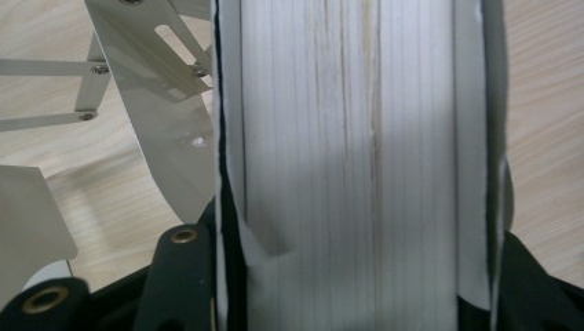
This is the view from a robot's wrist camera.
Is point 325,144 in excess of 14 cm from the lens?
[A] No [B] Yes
[A]
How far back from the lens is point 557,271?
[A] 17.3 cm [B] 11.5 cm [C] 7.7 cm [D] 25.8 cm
[D]
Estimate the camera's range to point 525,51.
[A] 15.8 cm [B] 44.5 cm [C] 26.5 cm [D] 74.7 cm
[C]
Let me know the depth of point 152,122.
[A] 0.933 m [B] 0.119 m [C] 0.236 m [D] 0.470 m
[B]
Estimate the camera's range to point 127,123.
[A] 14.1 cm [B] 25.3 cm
[B]
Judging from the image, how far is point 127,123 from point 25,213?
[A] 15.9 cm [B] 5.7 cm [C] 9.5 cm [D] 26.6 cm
[C]
